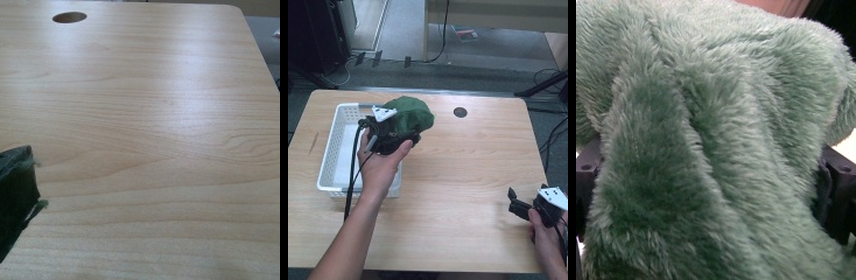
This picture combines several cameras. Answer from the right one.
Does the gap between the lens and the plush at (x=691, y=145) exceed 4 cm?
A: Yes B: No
A

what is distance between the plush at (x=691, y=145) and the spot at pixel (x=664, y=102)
1.3 cm

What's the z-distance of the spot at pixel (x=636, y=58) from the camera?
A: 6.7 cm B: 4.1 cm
A

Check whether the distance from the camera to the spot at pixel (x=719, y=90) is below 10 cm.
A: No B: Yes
B

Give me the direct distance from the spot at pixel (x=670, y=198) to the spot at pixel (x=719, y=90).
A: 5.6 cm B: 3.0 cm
B

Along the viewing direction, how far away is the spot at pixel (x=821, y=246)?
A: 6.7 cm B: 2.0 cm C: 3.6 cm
A

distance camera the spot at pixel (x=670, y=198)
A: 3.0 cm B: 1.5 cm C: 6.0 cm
C

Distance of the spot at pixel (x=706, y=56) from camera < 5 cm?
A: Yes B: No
B

